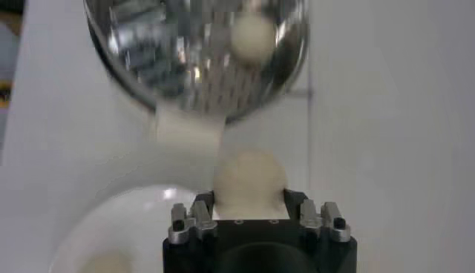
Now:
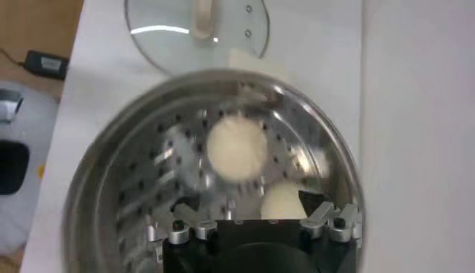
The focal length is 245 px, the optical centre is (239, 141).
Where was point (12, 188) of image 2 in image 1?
out of view
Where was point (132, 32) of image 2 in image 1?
out of view
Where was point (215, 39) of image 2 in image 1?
out of view
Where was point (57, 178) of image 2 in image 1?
[38, 32]
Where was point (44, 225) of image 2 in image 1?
[28, 73]
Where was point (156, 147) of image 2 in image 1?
out of view
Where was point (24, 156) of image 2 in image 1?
out of view
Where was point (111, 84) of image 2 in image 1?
out of view
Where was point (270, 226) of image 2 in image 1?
on the gripper
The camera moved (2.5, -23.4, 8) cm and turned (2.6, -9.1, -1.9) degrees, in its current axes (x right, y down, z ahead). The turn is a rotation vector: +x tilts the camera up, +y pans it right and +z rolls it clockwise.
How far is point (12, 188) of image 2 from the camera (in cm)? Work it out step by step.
Match in image 1: out of view, so can't triangulate
Depth: about 77.1 cm
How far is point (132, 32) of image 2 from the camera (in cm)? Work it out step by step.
Match in image 1: out of view, so can't triangulate
Depth: about 45.0 cm
